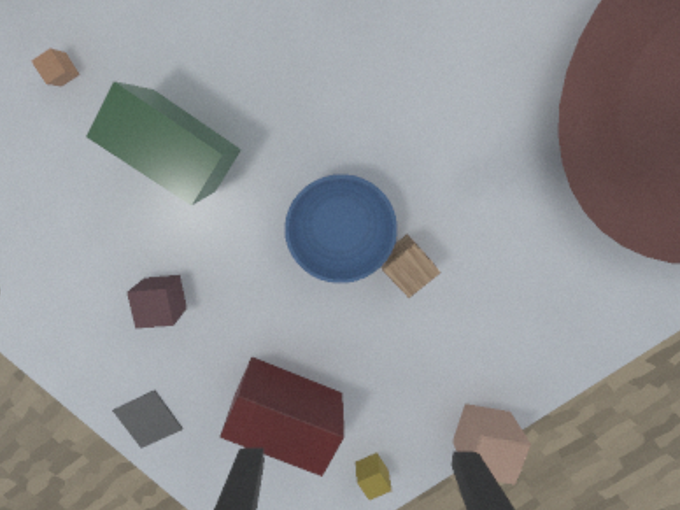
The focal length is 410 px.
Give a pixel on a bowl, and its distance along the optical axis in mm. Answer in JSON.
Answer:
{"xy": [340, 228], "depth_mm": 323}

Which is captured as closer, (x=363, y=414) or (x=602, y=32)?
(x=602, y=32)

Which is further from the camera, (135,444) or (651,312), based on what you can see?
(135,444)

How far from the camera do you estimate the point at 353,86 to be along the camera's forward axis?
295mm

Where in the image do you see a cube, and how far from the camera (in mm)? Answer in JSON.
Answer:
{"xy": [409, 267], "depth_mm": 306}

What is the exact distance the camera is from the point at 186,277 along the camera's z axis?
336 millimetres

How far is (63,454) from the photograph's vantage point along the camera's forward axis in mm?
1531

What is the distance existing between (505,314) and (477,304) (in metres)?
0.03

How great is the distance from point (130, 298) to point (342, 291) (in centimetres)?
16.8

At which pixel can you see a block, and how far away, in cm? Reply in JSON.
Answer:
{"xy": [162, 142], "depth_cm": 24.6}

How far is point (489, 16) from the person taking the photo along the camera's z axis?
0.28 m

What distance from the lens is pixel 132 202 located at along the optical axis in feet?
1.03

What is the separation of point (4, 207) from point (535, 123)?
421mm

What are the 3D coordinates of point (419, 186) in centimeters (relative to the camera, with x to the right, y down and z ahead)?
(6.1, -5.3, 31.8)

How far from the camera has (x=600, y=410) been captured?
4.973 feet

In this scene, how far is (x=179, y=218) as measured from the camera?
1.051 ft

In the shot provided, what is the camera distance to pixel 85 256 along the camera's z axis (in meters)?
0.33

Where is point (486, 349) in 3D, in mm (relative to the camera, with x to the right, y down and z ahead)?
(125, 81, 363)

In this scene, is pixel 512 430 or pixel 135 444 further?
pixel 135 444

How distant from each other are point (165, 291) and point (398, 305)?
7.42 inches
